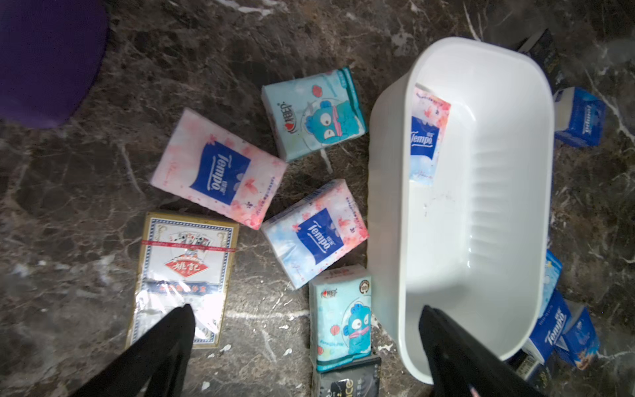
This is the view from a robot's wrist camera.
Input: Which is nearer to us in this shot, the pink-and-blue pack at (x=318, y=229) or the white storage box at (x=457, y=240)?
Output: The pink-and-blue pack is in front.
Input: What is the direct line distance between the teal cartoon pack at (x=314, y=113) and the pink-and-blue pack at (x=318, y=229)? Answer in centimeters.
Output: It comes to 8.1 cm.
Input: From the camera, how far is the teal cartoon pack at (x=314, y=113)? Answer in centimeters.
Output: Roughly 16.5 cm.
